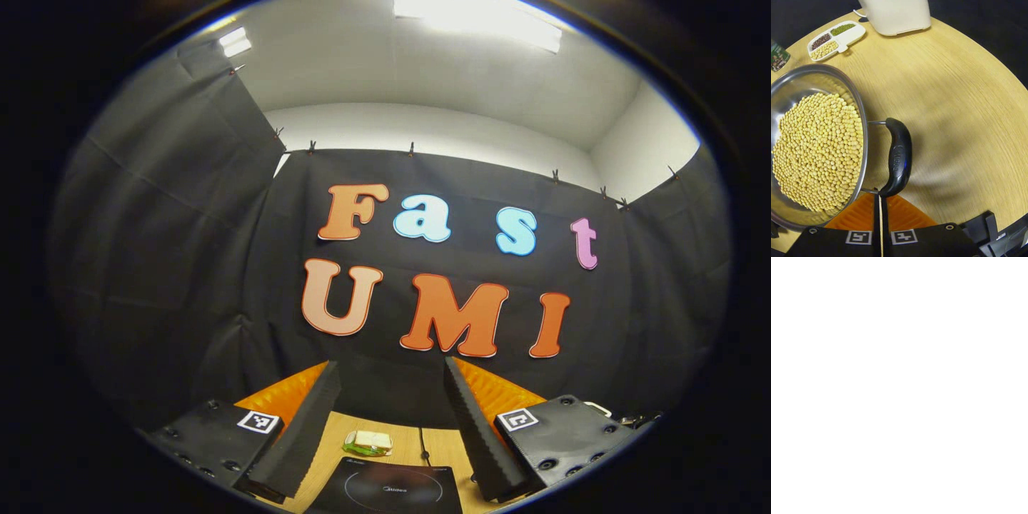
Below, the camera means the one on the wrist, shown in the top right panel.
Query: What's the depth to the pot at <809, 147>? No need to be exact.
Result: Looks like 20 cm.
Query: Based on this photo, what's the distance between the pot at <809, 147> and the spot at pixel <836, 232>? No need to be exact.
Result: That's roughly 18 cm.
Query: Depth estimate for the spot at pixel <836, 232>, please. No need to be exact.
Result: Close to 6 cm.
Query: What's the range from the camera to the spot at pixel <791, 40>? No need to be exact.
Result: Somewhere near 37 cm.
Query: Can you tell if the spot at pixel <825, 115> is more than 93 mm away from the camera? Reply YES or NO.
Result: YES
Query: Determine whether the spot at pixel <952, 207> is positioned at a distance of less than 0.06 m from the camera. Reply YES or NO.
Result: NO
